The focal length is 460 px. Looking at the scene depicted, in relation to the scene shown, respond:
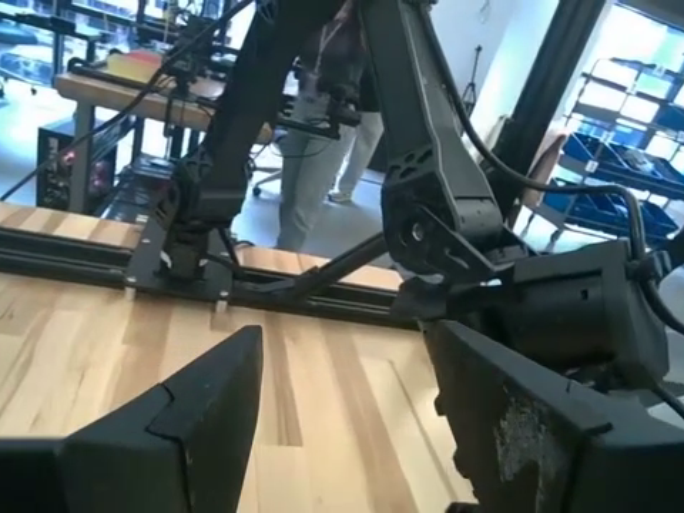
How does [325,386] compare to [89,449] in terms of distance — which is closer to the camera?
[89,449]

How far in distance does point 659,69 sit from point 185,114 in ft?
13.092

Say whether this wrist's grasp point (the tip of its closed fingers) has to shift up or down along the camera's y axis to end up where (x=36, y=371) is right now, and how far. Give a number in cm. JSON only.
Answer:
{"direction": "down", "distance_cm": 8.0}

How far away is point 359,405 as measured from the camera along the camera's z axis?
474mm

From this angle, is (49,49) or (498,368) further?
(49,49)

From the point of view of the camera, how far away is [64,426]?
346 millimetres

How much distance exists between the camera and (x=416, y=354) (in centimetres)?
59.7

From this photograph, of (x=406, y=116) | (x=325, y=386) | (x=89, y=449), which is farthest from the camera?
(x=325, y=386)

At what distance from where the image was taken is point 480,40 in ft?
13.982

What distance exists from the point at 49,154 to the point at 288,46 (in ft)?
7.243

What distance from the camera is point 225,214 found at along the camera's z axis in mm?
520

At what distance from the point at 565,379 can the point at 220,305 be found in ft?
1.644

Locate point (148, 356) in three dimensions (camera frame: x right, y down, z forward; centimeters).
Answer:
(-19.1, 9.9, 44.3)

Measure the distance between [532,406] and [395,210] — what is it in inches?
9.31

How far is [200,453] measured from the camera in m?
0.061

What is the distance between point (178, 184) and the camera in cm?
49.0

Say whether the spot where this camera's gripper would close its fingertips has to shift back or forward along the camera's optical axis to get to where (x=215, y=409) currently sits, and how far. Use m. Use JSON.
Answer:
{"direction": "back", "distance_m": 0.043}

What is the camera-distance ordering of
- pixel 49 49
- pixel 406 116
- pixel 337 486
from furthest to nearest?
pixel 49 49 → pixel 337 486 → pixel 406 116

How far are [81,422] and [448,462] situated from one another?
0.326 metres

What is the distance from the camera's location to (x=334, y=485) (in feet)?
1.238

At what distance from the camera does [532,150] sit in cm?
55.2

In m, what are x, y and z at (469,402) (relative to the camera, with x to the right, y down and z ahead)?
(0.024, 0.028, 0.089)

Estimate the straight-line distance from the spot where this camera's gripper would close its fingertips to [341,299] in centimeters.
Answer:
53.0

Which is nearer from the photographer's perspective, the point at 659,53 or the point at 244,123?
the point at 244,123

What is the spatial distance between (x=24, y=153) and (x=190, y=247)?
3179 millimetres

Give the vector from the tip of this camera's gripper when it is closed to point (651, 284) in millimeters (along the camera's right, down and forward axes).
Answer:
(155, -6, 135)

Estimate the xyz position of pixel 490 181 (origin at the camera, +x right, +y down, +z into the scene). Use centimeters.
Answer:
(17.7, -9.0, 56.5)
